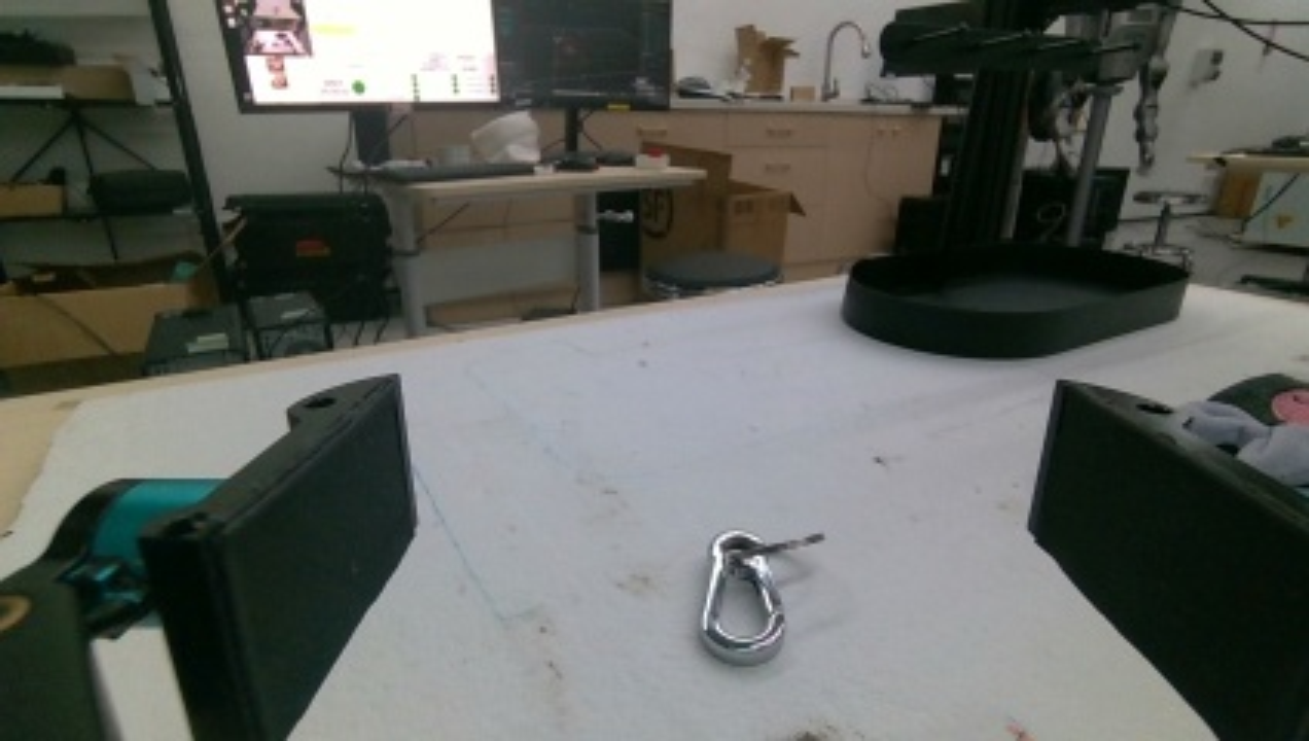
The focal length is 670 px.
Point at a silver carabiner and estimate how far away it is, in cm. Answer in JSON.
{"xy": [742, 649], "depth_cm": 18.1}
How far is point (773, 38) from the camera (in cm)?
304.2
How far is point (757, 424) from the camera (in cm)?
32.1
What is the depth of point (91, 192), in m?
2.44
